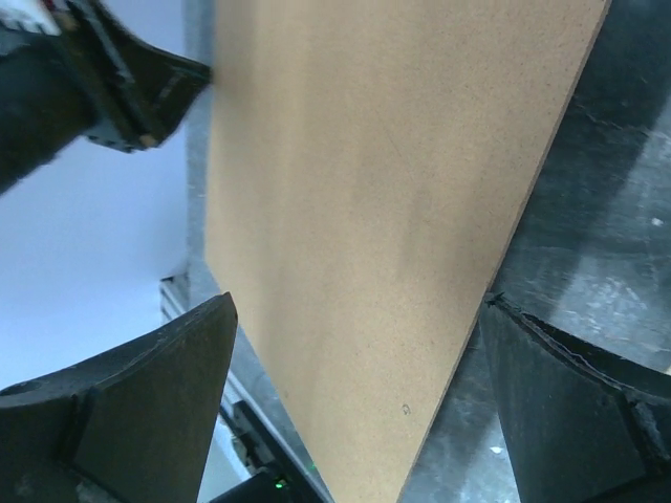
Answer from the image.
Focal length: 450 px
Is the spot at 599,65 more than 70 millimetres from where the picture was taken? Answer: Yes
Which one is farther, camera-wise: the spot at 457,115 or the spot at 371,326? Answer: The spot at 371,326
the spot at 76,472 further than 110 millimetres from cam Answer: No
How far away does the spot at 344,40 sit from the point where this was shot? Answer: 238 millimetres
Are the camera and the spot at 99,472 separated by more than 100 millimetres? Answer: No
